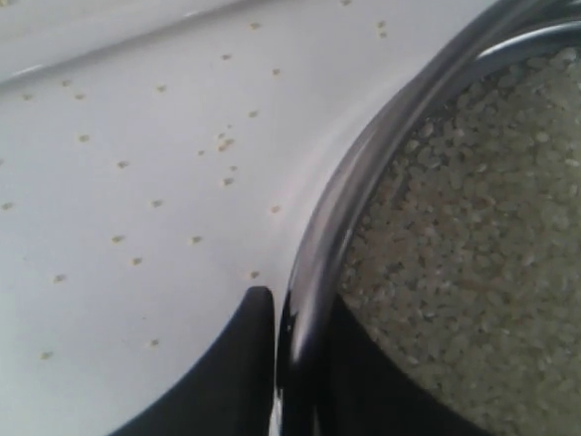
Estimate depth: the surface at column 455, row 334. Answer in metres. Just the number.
0.131
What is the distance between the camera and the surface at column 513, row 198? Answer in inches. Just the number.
5.2
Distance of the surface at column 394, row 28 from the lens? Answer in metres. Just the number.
0.135
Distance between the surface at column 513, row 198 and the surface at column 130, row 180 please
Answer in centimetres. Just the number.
10.2
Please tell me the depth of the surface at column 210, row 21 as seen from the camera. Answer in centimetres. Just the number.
12.6
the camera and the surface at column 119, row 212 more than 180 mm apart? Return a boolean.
false
